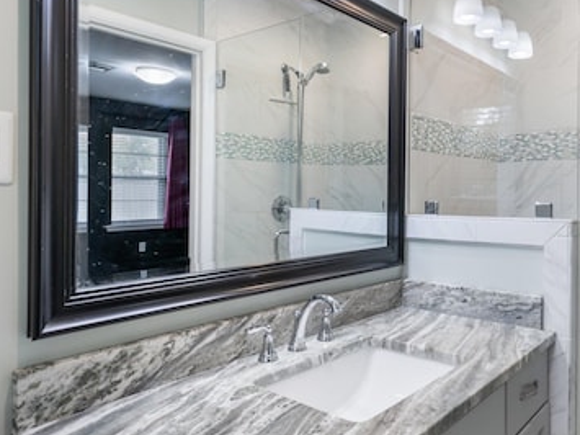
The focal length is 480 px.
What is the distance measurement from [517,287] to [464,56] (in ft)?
3.11

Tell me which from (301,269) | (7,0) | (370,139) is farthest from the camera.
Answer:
(370,139)

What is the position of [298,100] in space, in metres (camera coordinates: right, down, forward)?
(0.03, -0.35, 1.44)

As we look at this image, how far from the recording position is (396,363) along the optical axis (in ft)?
4.39

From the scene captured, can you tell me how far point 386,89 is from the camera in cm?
173

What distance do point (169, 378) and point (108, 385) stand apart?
128 millimetres

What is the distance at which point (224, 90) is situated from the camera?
125 centimetres

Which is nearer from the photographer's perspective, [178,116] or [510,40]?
[178,116]

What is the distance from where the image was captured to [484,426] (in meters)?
1.06

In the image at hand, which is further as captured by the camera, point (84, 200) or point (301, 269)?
point (301, 269)

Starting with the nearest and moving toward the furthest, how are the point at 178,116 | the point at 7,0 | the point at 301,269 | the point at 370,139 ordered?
the point at 7,0 < the point at 178,116 < the point at 301,269 < the point at 370,139

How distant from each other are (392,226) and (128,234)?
3.18 ft

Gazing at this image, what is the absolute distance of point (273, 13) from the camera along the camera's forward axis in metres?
1.35

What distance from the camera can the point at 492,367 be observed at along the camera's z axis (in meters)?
1.12

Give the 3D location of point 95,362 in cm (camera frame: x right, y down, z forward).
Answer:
(-35, 27, 100)

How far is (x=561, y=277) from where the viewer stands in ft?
4.41

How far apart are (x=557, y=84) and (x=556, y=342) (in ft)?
3.29

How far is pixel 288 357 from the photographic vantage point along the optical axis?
1.26 m

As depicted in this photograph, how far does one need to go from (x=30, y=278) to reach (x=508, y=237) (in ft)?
4.12

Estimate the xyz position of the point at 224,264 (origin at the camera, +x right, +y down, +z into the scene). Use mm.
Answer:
(-152, 113, 1250)

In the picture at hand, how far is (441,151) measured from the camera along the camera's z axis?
1.85 metres

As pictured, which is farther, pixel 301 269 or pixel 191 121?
pixel 301 269

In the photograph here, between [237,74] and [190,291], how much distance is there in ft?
1.83
